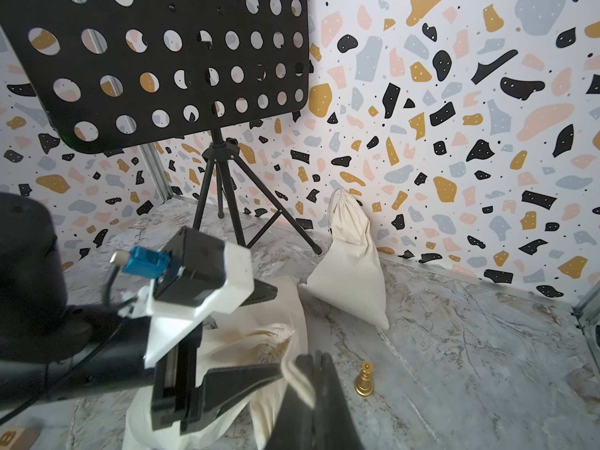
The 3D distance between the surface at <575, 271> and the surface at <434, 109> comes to 42 cm.
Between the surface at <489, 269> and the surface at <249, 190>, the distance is 65 cm.
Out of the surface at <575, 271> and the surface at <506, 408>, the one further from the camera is the surface at <575, 271>.
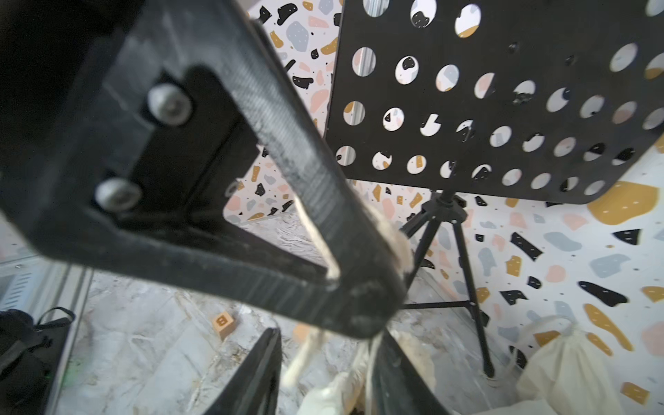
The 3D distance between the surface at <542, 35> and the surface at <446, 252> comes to 45 cm.
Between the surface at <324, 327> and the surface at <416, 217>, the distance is 36 cm.
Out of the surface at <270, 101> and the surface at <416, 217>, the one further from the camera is the surface at <416, 217>.
